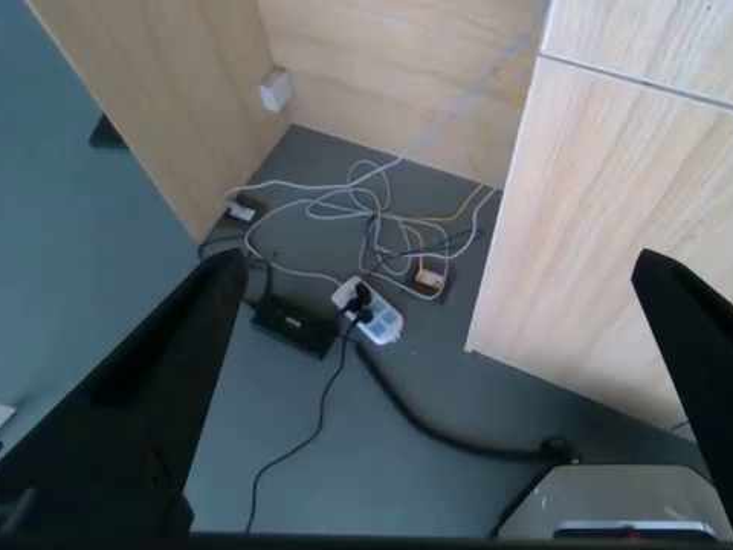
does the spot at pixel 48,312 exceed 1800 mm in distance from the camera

no

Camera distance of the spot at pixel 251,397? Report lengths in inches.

42.2 in

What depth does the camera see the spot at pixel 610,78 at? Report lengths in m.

0.431 m

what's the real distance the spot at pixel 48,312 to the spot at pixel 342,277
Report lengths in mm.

682 mm

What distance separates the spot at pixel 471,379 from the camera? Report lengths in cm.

104.3 cm

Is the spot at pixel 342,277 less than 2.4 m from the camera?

yes

